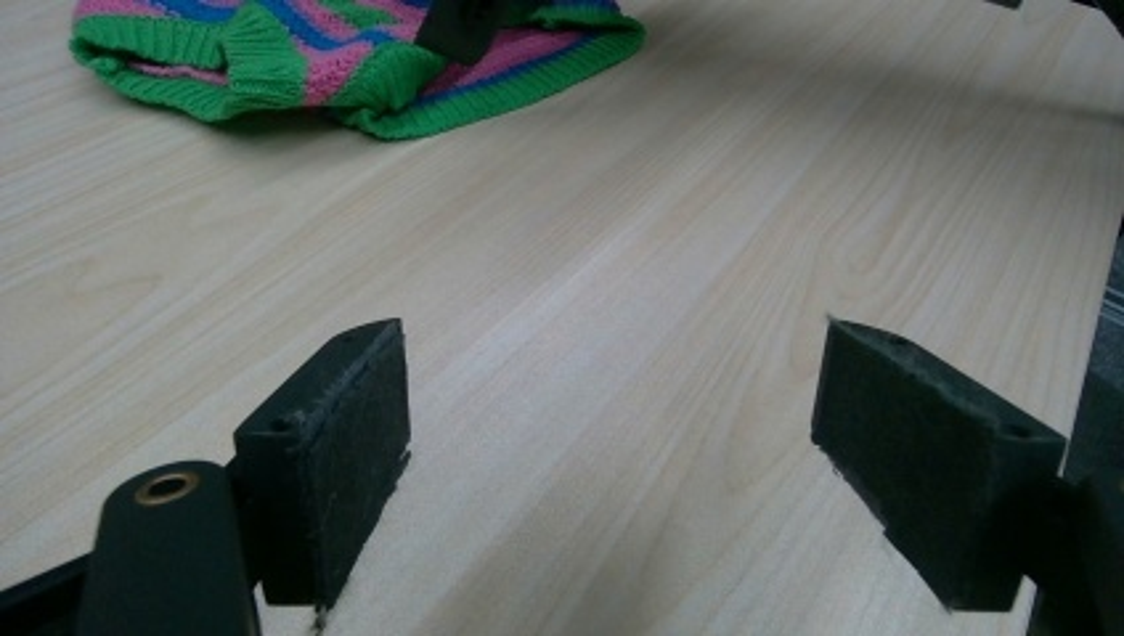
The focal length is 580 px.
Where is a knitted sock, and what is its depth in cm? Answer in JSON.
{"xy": [216, 59], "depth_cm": 22.5}
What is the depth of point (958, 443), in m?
0.067
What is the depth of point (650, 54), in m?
0.270
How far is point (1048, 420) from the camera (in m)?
0.162
